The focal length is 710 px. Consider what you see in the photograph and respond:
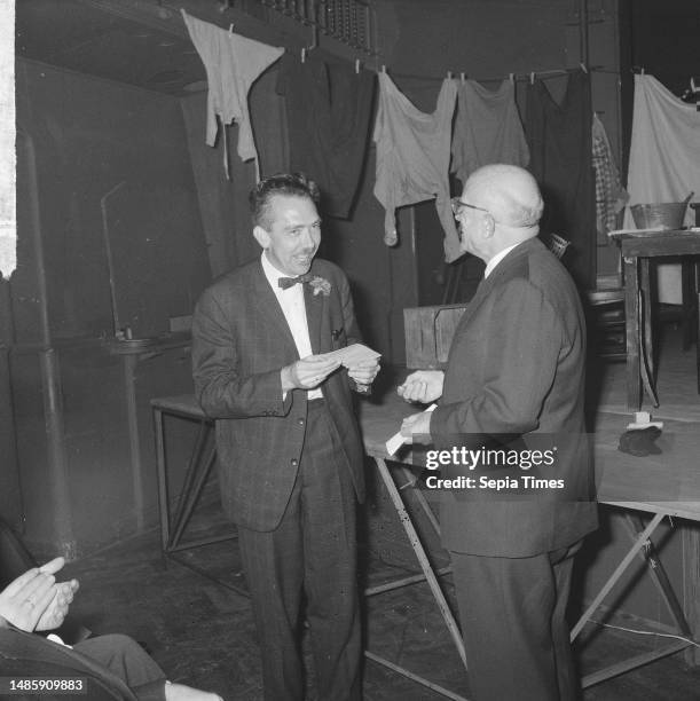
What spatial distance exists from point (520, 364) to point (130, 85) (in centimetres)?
486

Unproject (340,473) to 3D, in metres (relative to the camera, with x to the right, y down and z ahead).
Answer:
(-0.03, 0.46, 2.66)

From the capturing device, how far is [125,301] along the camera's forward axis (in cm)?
554

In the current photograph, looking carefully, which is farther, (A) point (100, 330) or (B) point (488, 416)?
(A) point (100, 330)

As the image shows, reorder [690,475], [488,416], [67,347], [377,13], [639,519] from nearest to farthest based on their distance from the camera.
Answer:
[488,416] → [690,475] → [639,519] → [67,347] → [377,13]

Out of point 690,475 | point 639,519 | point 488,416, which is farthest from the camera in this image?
point 639,519

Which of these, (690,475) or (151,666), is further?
(690,475)

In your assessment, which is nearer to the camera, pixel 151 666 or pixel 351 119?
pixel 151 666

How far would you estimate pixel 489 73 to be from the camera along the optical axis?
821cm

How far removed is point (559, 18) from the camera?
787 centimetres

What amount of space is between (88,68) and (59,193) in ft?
3.19

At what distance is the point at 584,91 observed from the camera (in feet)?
22.3

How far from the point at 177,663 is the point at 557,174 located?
548cm

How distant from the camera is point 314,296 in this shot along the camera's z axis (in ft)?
8.79

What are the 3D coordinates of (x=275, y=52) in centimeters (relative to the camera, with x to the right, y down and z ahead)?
(-57, -227, 536)

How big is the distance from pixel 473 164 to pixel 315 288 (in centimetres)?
473

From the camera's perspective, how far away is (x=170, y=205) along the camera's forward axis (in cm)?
594

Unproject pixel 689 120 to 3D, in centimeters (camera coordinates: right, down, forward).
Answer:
(330, -223, 686)

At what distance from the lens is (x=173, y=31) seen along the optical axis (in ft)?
15.8

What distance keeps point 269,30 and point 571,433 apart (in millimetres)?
5010

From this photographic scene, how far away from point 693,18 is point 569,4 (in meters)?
1.37

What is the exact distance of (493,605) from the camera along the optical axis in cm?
206

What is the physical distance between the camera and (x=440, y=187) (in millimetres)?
6734
